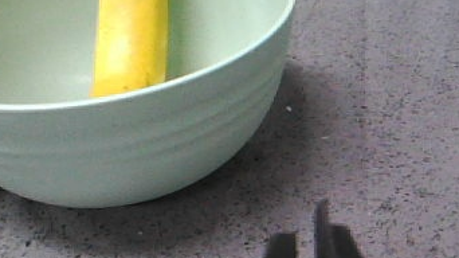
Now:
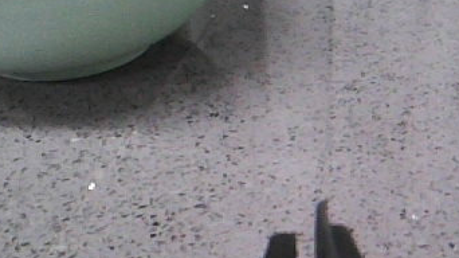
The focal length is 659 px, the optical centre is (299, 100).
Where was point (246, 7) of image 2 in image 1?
[289, 109]
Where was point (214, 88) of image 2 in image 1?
[266, 208]
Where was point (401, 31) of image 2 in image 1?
[431, 137]
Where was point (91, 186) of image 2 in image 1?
out of view
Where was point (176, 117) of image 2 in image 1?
[235, 244]
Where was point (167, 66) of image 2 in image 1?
[223, 183]
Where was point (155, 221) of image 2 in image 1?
out of view
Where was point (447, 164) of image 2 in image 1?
out of view
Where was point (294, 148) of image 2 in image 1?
out of view
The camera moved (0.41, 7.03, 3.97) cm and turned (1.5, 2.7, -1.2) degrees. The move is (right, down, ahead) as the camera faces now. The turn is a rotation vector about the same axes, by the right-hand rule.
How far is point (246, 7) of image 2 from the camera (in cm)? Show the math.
In image 1: (289, 109)
Lens distortion: small
Without the rotation = (289, 109) rotated by (-1.5, -2.7, 1.2) degrees = (258, 126)
Shift in y = 126 - 7 = 119 px
Pixels from centre = 126 - 100 = 26 px
Depth = (focal length * move down - pixels from centre * move ahead) / shift = (659 * 7.03 - 26 * 3.97) / 119 = (4632.77 - 103.22) / 119 = 4529.55 / 119 = 38.1 cm
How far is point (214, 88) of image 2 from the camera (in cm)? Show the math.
In image 1: (266, 208)
Lens distortion: small
Without the rotation = (266, 208) rotated by (-1.5, -2.7, 1.2) degrees = (232, 225)
Shift in y = 225 - 88 = 137 px
Pixels from centre = 225 - 100 = 125 px
Depth = (focal length * move down - pixels from centre * move ahead) / shift = (659 * 7.03 - 125 * 3.97) / 137 = (4632.77 - 496.25) / 137 = 4136.52 / 137 = 30.2 cm
